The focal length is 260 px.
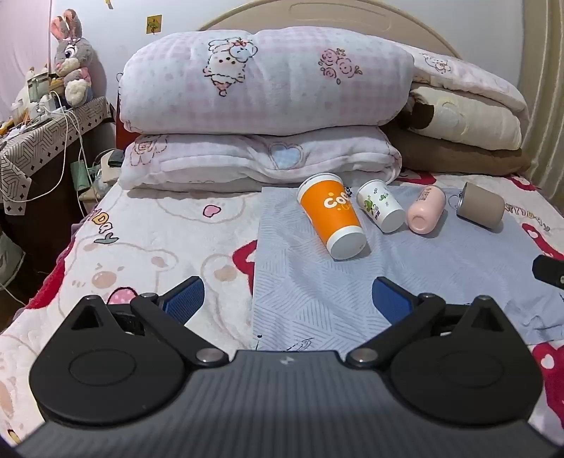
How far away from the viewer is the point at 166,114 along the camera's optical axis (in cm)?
43.5

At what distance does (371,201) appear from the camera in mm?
445

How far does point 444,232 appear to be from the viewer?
1.467 ft

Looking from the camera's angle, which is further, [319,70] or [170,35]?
[170,35]

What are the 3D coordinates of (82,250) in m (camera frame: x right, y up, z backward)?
(-0.382, -0.060, -0.385)

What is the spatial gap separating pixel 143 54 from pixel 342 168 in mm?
498

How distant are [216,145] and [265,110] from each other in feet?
0.391

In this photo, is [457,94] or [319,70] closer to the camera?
[319,70]

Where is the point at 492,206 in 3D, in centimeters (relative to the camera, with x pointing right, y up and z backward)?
(43.3, 2.6, -42.1)

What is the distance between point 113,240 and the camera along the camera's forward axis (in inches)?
16.56

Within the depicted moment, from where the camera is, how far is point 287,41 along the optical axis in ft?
1.419

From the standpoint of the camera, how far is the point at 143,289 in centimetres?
33.1

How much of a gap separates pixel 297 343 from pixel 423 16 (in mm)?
1249

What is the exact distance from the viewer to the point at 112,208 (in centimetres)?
49.2

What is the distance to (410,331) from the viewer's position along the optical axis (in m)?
0.067

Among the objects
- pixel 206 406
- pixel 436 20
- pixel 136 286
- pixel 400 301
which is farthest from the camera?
pixel 436 20

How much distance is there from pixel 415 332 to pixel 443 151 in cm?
75.7
